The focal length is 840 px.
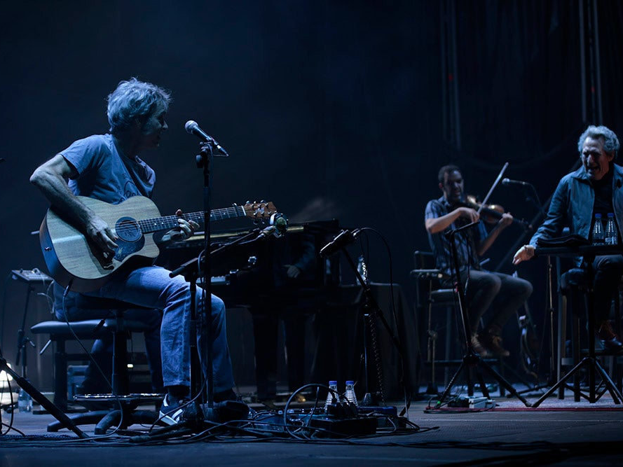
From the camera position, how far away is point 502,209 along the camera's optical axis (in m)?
7.00

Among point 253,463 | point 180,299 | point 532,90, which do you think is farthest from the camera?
point 532,90

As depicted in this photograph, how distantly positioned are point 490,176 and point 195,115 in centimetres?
307

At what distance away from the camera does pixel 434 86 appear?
884 centimetres

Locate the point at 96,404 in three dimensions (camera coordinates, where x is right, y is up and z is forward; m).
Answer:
(-1.30, -1.03, 5.07)

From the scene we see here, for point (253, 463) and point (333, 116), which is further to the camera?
point (333, 116)

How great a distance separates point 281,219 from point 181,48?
5264mm

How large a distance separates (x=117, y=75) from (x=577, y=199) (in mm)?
4612

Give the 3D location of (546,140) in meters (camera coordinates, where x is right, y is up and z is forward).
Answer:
(2.32, 0.92, 8.25)

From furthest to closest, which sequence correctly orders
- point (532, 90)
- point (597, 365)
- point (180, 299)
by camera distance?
point (532, 90) > point (597, 365) > point (180, 299)

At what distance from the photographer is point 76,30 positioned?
310 inches

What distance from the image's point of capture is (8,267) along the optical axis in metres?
7.73

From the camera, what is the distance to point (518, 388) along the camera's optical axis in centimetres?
725

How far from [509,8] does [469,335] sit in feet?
15.7

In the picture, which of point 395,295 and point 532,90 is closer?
point 395,295

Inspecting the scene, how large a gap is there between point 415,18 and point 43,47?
3821 millimetres

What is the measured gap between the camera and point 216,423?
333 centimetres

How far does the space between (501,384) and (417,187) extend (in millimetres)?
3986

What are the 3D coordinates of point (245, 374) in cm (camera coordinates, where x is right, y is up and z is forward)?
(-68, -144, 858)

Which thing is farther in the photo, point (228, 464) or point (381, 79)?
point (381, 79)

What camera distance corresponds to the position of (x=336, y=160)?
30.0 feet

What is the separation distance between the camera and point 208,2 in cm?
867

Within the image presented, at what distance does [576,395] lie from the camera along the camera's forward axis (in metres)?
5.09
